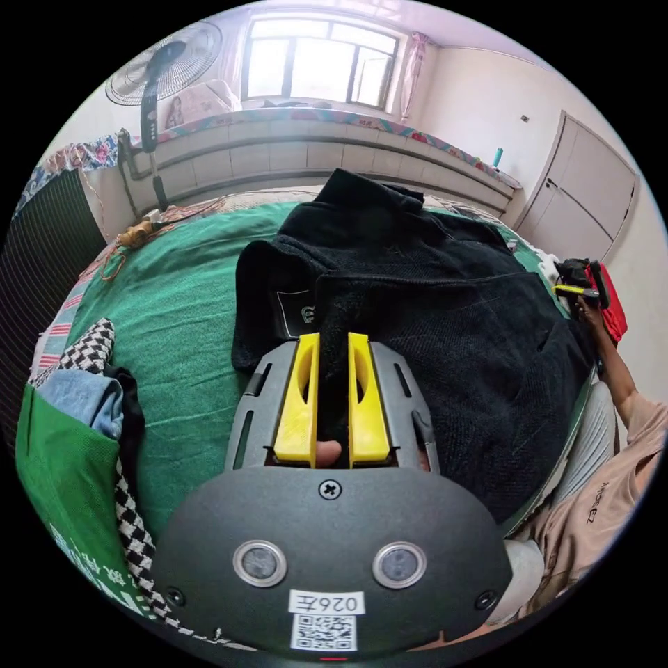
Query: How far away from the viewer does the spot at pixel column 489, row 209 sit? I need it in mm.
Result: ~1491 millimeters
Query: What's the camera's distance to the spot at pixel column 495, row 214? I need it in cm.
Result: ~156.0 centimeters
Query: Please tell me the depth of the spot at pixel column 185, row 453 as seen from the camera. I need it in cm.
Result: ~14.8 centimeters
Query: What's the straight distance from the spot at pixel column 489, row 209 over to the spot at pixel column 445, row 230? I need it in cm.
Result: ~212.6 centimeters
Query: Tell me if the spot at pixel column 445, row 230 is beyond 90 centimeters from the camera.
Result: no
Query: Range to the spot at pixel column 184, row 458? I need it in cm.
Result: ~14.5 centimeters
